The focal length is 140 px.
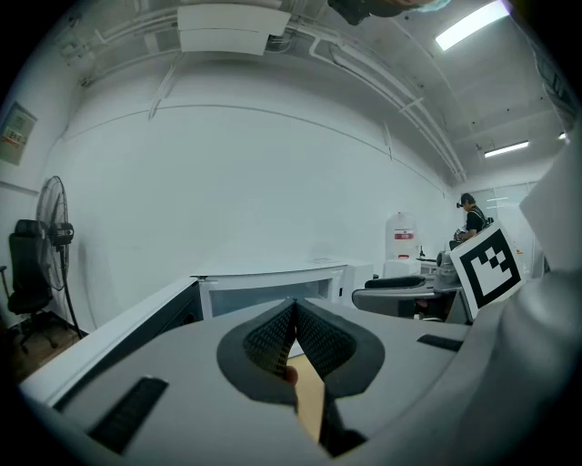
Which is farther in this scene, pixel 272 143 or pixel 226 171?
pixel 272 143

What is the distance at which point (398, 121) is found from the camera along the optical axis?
61.77 inches

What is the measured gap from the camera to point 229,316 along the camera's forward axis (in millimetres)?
75

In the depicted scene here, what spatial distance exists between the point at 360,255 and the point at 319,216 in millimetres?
539

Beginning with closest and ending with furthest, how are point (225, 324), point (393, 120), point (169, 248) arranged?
point (225, 324) < point (169, 248) < point (393, 120)

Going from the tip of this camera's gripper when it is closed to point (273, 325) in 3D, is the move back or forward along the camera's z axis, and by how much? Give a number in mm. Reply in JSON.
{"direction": "back", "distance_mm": 35}

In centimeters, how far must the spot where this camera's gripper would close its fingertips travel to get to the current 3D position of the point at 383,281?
16.6

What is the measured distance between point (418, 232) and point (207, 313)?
2421 millimetres

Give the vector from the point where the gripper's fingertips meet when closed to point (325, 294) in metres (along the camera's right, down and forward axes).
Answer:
(0.082, 0.113, 0.231)

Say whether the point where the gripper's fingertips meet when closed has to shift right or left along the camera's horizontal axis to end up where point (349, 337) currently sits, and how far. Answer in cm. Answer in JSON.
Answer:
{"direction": "right", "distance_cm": 2.1}

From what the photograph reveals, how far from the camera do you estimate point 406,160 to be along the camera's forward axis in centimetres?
153.7

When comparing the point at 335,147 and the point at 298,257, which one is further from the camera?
the point at 335,147

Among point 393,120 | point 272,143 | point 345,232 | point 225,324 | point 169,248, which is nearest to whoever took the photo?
point 225,324

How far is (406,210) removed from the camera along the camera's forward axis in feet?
4.750

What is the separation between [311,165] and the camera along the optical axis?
3.266 feet

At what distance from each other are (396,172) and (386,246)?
987 mm

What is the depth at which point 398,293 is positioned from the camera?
0.366 feet

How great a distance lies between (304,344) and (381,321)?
0.195ft

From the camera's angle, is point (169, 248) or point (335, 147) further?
point (335, 147)

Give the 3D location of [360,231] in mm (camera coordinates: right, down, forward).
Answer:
(615, -3, 1142)

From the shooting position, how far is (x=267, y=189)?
878 mm

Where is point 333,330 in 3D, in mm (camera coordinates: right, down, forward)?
(23, 55, 65)

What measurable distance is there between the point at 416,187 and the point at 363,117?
1.302m

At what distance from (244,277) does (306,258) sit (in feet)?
2.457

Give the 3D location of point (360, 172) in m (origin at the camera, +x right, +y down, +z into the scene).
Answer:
(0.663, -0.571, 1.174)

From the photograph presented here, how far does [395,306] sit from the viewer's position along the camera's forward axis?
0.374 ft

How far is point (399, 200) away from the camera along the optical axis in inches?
55.08
